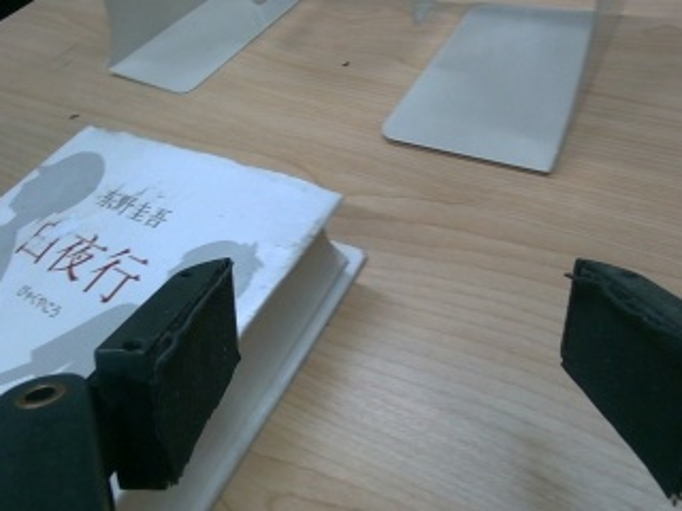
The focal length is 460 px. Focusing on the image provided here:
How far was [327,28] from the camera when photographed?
12.08 inches

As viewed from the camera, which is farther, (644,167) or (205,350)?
(644,167)

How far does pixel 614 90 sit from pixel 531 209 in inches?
3.33

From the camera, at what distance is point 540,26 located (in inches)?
9.79

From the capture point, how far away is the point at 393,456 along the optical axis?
141mm

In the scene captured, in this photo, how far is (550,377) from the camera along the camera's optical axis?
144mm

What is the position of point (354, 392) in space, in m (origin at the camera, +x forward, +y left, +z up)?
(0.156, -0.005, -0.046)

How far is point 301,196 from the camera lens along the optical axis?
0.501ft

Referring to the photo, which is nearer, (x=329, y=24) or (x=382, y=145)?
(x=382, y=145)

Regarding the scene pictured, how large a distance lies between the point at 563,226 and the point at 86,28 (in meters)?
0.420

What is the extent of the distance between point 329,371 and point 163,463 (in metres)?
0.098

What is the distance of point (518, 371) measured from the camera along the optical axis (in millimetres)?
147

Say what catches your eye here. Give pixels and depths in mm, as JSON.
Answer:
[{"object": "book", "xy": [103, 256], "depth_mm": 159}]

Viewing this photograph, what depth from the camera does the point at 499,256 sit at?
174 millimetres

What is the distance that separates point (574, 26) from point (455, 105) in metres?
0.087

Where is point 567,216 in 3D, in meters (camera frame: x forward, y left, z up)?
(0.177, -0.089, 0.015)

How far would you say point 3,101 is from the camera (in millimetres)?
351

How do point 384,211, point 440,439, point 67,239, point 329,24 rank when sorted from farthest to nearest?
1. point 329,24
2. point 384,211
3. point 67,239
4. point 440,439
